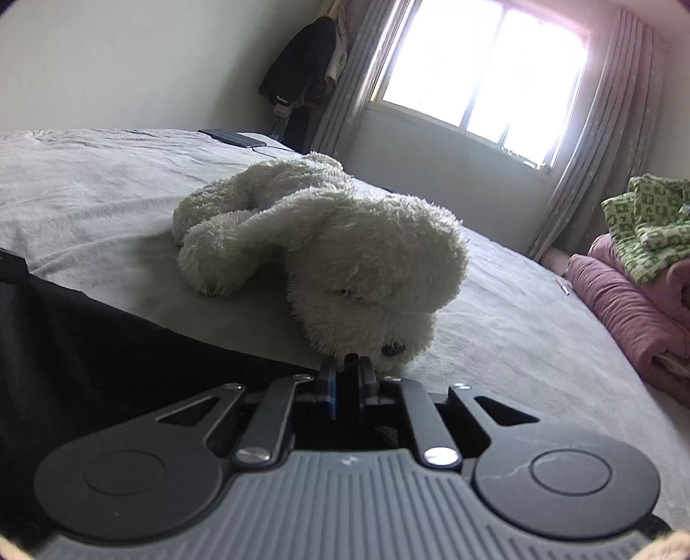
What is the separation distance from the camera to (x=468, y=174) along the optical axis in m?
1.939

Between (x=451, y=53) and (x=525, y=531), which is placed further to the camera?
(x=451, y=53)

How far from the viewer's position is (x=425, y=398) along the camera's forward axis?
8.4cm

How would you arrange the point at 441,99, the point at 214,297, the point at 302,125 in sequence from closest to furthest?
the point at 214,297
the point at 441,99
the point at 302,125

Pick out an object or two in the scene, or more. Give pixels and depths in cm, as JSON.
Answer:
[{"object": "white plush dog", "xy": [336, 254], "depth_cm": 17.8}]

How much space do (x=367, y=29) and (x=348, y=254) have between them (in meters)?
2.325

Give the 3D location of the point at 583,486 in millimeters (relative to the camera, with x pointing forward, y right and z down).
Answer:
(39, 44, 38)

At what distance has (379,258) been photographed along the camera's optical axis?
6.74 inches

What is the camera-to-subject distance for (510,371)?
0.215 meters

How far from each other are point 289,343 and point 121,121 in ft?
5.568

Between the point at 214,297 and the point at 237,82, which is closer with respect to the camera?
the point at 214,297

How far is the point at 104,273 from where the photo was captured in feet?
0.636

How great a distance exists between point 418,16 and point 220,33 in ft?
4.747

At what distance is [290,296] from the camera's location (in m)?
0.204

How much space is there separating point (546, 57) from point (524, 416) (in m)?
2.574

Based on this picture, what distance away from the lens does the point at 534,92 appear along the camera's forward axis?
1.657 meters

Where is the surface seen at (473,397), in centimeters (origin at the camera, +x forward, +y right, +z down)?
(8.1, 3.5, 3.1)

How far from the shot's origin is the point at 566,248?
1.534m
